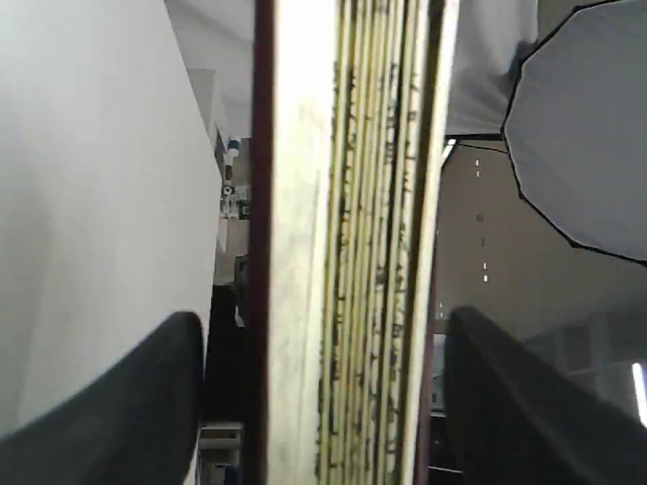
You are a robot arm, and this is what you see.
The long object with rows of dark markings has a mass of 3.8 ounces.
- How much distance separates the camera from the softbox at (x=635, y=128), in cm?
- 208.6 centimetres.
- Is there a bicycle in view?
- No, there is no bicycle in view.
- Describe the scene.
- A long, pale object with a dark reddish edge and rows of dark markings on yellowish strips stands close to the camera, between two blurry dark gripper fingers. A plain pale surface fills the left side. Behind it is a dim room with large grey panels at the upper right and a few bright lights.
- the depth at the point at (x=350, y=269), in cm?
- 12.5 centimetres.
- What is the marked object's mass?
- 3.8 ounces
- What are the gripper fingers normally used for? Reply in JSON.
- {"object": "gripper fingers", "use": "grasping and holding objects"}
